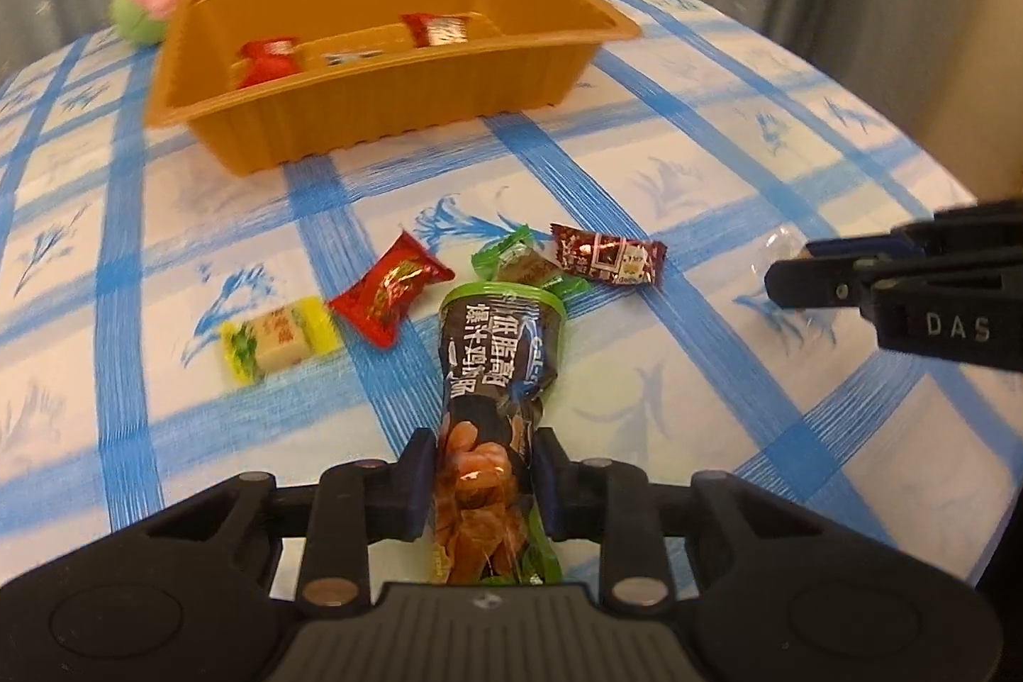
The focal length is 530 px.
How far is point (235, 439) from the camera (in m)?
0.18
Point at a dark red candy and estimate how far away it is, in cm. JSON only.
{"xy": [607, 264], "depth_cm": 21.8}
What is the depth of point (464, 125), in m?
0.30
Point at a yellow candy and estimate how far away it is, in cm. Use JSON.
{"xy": [281, 340], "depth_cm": 19.4}
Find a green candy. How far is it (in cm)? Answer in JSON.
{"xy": [517, 264], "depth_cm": 21.6}
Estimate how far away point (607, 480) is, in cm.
9.5
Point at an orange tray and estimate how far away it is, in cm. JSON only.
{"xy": [386, 98], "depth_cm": 26.1}
